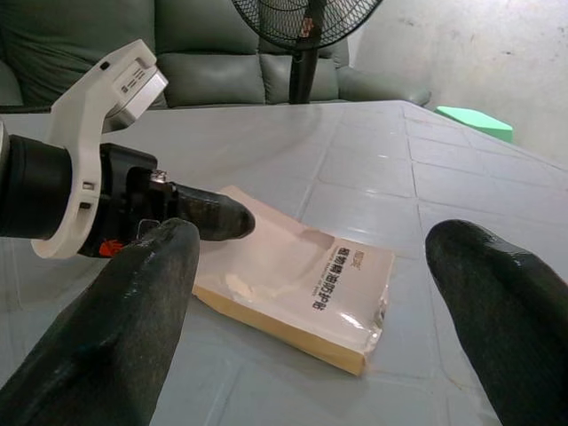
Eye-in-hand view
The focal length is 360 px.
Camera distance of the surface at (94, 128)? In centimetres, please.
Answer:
approximately 18.4cm
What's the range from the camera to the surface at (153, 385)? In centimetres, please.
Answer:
approximately 7.0cm
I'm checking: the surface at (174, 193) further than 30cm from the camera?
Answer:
no
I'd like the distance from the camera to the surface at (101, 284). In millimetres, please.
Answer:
approximately 66mm
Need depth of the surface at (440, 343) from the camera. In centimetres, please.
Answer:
approximately 22.2cm
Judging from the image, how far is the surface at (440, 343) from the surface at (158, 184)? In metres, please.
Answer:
approximately 0.194m
